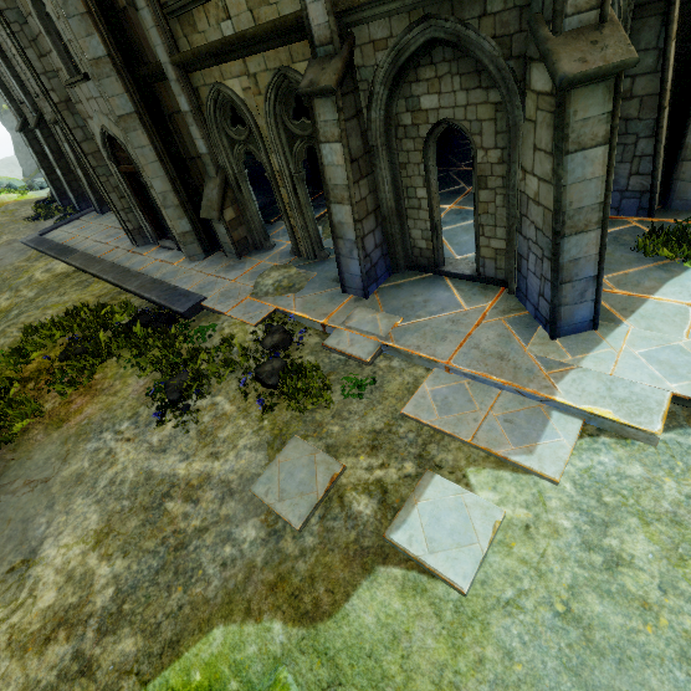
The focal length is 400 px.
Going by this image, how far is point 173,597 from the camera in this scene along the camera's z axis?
5091mm

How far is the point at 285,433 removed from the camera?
6.45 metres

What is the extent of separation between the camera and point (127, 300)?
1073cm

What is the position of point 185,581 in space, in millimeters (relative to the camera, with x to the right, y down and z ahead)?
(-2051, 2995, 5204)

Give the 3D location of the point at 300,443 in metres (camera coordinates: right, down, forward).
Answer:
(-0.69, 1.44, 6.04)

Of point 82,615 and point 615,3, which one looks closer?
point 82,615

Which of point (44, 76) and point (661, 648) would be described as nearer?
point (661, 648)

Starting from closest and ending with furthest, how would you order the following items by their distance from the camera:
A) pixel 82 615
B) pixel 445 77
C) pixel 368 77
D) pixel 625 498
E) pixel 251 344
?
1. pixel 625 498
2. pixel 82 615
3. pixel 445 77
4. pixel 368 77
5. pixel 251 344

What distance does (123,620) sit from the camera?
197 inches

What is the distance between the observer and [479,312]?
23.6 feet

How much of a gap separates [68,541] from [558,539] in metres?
6.69

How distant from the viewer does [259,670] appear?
14.5 ft

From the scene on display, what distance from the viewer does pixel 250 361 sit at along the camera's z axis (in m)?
7.94

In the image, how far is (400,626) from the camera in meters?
4.20

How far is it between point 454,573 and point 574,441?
2.26 m

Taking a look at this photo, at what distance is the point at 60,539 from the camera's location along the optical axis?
240 inches

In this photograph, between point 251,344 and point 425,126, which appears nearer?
point 425,126

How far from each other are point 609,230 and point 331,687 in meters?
9.01

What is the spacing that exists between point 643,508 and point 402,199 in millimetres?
6041

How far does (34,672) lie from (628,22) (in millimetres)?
12534

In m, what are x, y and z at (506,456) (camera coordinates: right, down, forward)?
(2.03, 1.39, 5.18)

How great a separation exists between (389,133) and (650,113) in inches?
190

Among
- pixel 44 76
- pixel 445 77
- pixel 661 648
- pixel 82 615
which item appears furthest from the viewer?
pixel 44 76
